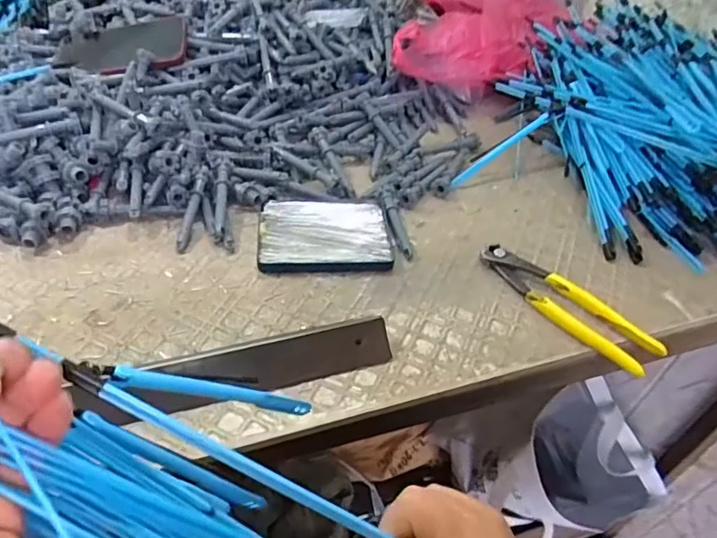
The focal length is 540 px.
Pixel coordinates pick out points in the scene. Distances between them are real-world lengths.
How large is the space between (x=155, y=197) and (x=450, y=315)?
1.028ft

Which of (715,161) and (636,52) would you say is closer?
(715,161)

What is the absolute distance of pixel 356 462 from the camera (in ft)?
3.714

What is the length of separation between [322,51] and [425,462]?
0.824 meters

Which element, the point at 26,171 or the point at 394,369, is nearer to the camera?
the point at 394,369

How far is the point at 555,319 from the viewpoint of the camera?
1.556 ft

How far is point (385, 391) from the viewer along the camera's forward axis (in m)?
0.411

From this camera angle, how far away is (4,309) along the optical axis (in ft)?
1.421

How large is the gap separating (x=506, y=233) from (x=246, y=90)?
0.353 meters

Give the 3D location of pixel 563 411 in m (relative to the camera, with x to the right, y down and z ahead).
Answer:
(0.360, 0.253, 0.978)

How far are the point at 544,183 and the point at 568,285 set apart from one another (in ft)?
0.641

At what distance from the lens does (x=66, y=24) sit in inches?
26.97

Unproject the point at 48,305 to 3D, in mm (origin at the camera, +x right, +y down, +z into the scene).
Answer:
(-263, 31, 441)

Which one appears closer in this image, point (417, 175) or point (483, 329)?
point (483, 329)

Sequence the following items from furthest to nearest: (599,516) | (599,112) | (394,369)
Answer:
(599,516)
(599,112)
(394,369)

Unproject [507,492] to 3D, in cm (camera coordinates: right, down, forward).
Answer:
(21.9, 33.1, 81.1)

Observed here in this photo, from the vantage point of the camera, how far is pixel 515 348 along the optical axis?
45.6cm

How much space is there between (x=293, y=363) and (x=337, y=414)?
0.172 feet

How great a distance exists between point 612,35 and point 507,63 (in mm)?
157

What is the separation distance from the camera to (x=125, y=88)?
569mm

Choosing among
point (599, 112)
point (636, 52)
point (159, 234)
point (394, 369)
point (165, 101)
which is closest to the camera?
point (394, 369)

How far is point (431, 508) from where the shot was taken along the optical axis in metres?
0.274

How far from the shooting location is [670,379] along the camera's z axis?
902 millimetres
